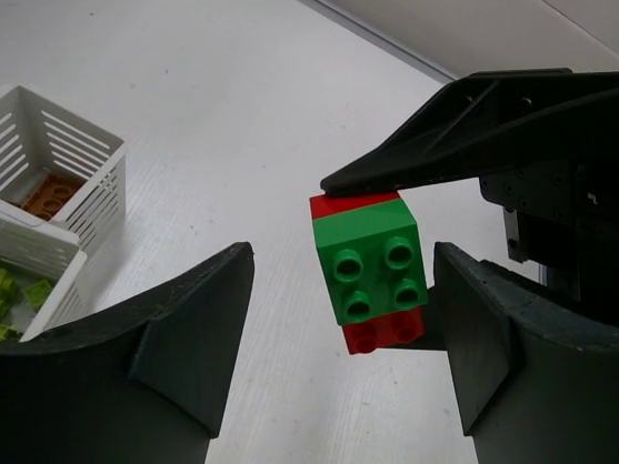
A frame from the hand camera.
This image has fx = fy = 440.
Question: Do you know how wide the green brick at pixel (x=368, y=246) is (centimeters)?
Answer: 3.1 centimeters wide.

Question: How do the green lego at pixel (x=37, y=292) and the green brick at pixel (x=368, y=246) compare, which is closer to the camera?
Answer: the green brick

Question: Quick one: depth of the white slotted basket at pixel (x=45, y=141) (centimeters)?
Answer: The camera is 33.0 centimeters from the white slotted basket at pixel (x=45, y=141).

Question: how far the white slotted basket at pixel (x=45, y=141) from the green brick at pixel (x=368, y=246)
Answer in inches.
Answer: Roughly 12.5 inches.

